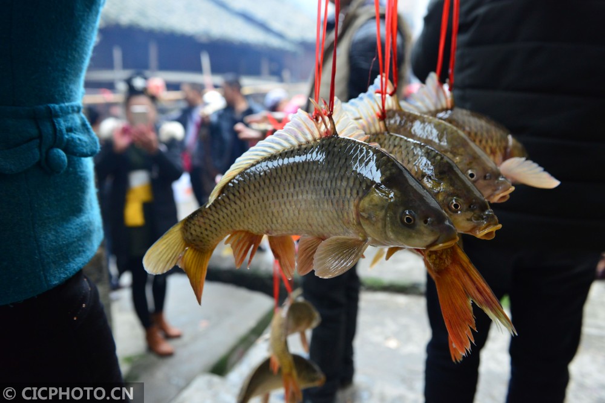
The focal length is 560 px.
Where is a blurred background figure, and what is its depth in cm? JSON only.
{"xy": [143, 200], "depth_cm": 326.4}
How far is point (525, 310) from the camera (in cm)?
194.0
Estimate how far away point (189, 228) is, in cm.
127.9
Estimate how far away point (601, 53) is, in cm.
166.3
